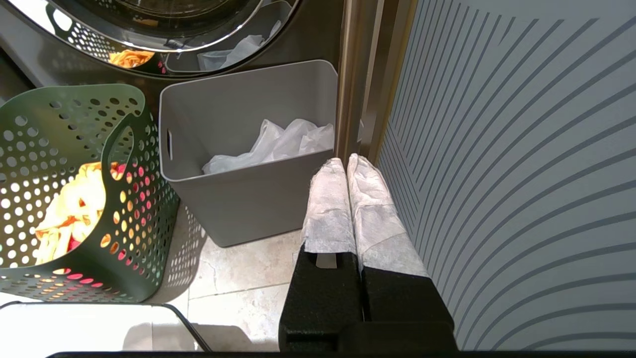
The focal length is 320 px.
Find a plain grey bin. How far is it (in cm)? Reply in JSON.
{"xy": [248, 199], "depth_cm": 61.6}
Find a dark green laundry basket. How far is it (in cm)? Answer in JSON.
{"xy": [60, 114], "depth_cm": 67.4}
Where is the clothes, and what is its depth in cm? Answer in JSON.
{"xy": [69, 214], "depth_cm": 61.8}
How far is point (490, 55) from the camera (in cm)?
20.3
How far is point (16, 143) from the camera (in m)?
0.619
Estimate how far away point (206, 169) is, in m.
0.807
